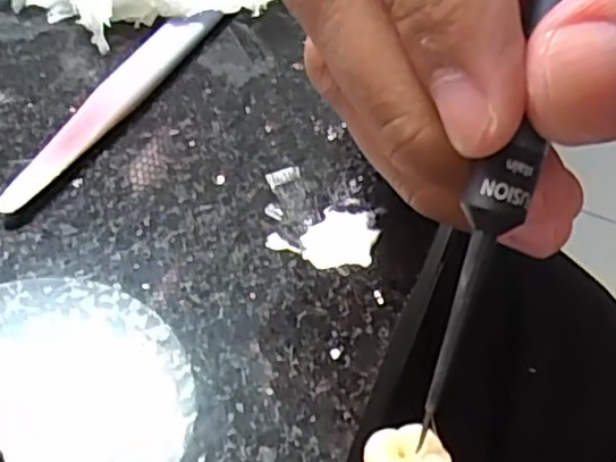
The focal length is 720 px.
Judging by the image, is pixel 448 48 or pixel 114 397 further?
pixel 114 397

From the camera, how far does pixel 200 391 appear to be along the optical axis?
0.376 feet

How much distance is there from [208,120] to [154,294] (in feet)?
0.155

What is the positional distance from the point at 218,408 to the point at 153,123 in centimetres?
7.0

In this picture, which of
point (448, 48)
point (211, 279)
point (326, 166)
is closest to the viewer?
point (448, 48)

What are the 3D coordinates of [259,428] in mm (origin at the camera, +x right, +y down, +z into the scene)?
(-8, 31, 111)

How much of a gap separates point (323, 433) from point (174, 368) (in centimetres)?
2.6

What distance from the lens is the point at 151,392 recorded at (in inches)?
4.49

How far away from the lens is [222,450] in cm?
10.9

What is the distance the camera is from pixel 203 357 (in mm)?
119

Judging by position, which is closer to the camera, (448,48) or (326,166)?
(448,48)

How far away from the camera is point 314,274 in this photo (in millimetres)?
133

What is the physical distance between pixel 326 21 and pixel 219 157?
56mm

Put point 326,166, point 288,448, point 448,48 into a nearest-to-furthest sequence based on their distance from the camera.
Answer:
point 448,48, point 288,448, point 326,166

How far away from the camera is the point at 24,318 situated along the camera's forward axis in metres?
0.121

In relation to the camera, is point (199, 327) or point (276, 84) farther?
point (276, 84)

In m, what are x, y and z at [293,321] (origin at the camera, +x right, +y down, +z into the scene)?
(-0.003, 0.016, 0.125)

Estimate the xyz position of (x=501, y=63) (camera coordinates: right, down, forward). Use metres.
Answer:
(0.023, -0.020, 0.086)

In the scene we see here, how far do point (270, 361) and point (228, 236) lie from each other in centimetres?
2.8

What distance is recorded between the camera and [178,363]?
0.386ft

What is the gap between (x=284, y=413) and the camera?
0.372 ft

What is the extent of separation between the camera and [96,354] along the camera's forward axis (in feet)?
0.388
